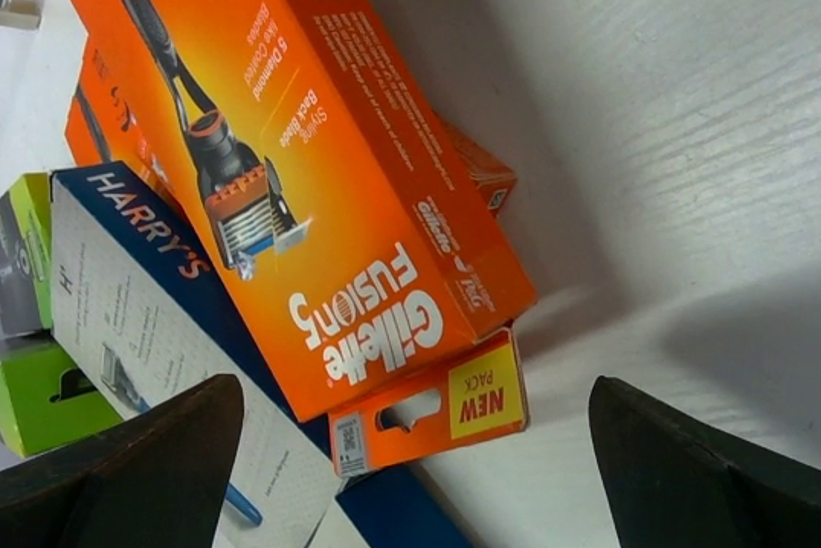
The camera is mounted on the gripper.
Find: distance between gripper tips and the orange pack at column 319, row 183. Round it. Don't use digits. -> five centimetres
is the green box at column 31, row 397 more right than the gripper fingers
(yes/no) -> no
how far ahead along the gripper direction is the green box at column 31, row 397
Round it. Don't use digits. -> nine centimetres
